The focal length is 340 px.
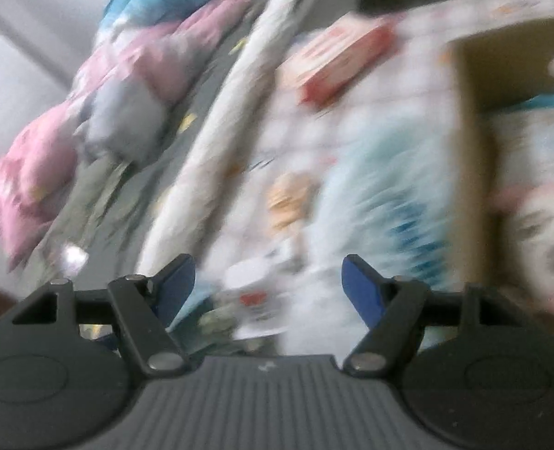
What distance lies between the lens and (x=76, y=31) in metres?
2.926

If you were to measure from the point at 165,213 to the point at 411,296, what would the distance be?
0.469 meters

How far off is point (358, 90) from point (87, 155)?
2.900ft

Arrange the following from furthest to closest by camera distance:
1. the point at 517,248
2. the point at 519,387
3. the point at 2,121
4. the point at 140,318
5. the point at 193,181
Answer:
the point at 2,121 → the point at 193,181 → the point at 517,248 → the point at 140,318 → the point at 519,387

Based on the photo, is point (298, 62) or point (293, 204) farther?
point (298, 62)

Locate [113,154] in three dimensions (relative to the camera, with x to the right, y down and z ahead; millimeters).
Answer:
(-431, -177, 816)

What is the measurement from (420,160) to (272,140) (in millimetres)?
334

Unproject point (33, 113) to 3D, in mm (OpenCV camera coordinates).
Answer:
(-2318, -994, 2530)

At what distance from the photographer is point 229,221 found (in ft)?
1.646

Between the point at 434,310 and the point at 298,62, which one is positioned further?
the point at 298,62

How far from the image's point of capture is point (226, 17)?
0.899 meters

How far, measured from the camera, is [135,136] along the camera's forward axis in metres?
0.754

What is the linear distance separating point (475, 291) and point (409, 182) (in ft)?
0.525

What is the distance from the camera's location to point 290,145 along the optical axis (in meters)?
0.501

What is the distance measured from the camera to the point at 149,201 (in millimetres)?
616

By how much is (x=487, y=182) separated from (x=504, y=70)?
0.401 ft

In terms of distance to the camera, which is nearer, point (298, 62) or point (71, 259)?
point (298, 62)

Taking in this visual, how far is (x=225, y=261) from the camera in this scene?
466mm

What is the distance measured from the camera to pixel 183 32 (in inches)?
35.25

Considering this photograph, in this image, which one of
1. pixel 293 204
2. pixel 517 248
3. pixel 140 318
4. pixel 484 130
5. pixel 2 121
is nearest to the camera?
pixel 140 318

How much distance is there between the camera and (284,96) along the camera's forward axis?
57.8cm

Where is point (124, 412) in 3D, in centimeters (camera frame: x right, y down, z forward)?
(-2.5, 3.2, 4.7)

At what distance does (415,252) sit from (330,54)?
0.372 meters
